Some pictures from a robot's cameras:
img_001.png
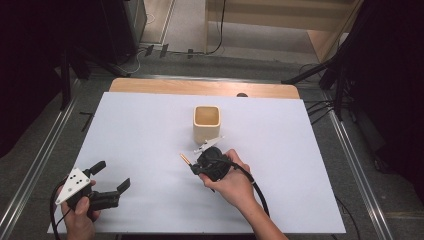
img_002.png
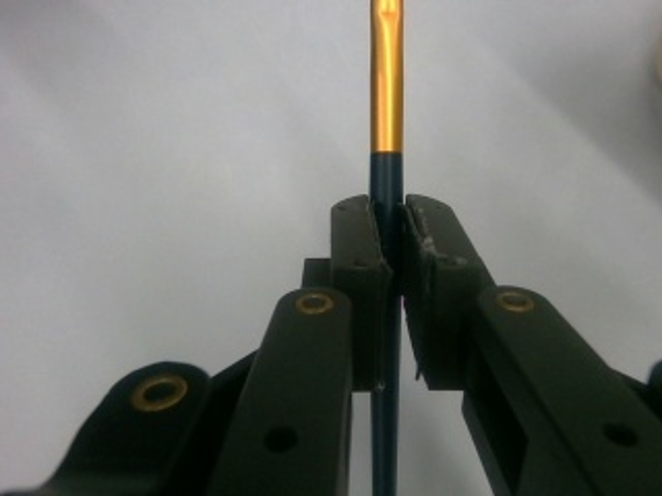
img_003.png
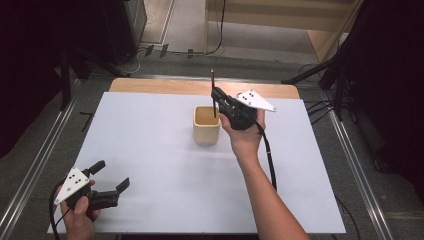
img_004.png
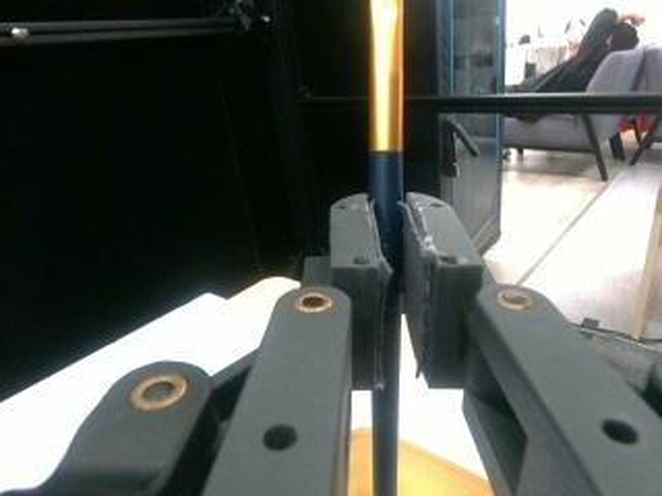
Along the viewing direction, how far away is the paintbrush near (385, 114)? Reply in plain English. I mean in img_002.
The distance between the camera and the paintbrush near (385, 114) comes out to 9.1 cm.
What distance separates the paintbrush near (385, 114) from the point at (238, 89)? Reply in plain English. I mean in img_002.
The distance separating the paintbrush near (385, 114) and the point at (238, 89) is roughly 12.0 cm.
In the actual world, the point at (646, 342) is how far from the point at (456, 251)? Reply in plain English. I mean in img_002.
Between the point at (646, 342) and the point at (456, 251), the distance is 9.6 cm.
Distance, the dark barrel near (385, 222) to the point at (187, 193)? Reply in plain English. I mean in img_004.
The dark barrel near (385, 222) and the point at (187, 193) sit about 126.7 cm from each other.
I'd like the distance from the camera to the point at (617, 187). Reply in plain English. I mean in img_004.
Measured from the camera, the point at (617, 187) is 270.9 cm away.
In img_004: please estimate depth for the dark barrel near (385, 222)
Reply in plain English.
Seen from the camera, the dark barrel near (385, 222) lies at a depth of 10.8 cm.
